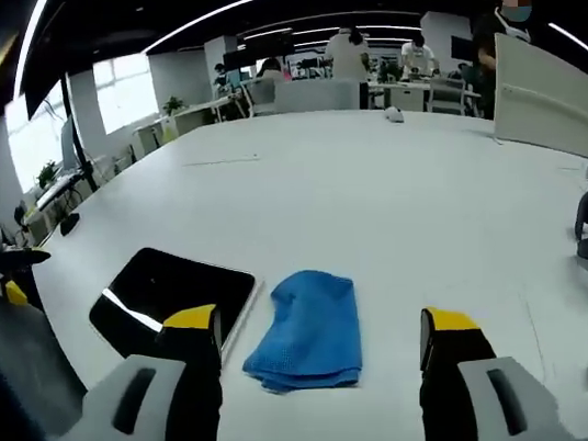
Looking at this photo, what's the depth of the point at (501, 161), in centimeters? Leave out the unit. 38.5
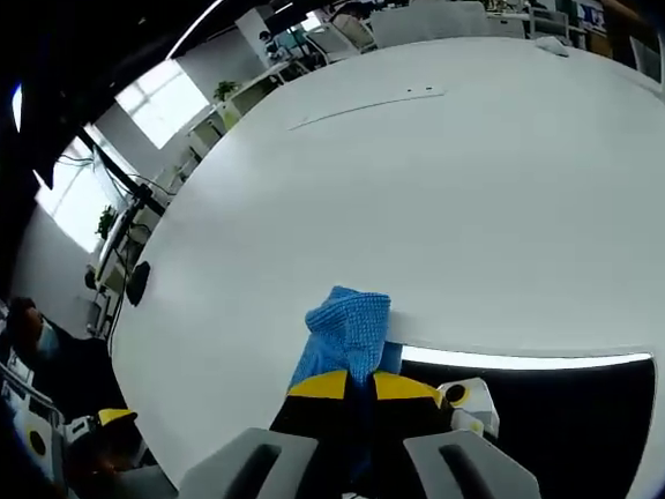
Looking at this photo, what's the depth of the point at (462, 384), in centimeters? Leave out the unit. 9.5
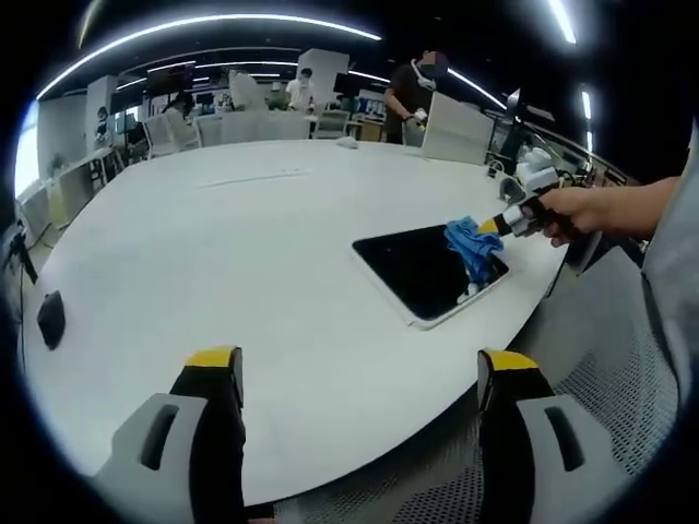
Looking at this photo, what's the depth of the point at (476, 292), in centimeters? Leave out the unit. 29.3
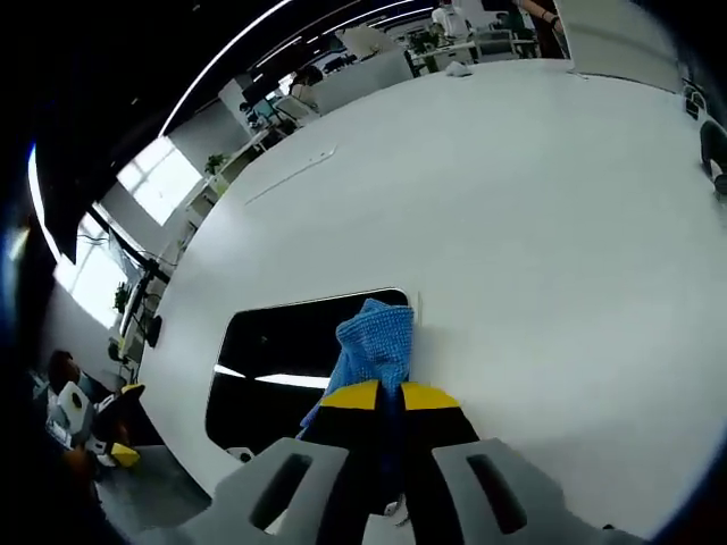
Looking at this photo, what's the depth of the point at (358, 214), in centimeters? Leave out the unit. 26.1
